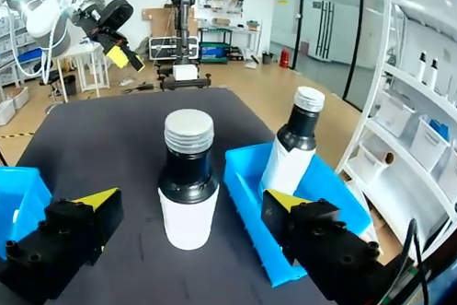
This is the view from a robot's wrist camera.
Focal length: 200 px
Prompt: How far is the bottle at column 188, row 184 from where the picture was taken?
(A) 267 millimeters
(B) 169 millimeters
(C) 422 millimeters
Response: B

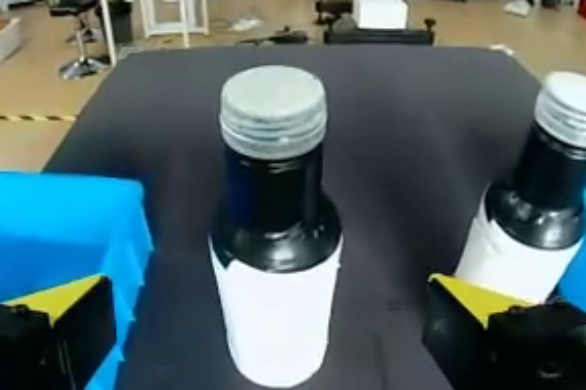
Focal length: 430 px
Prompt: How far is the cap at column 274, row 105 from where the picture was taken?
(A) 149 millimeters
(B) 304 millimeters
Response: A

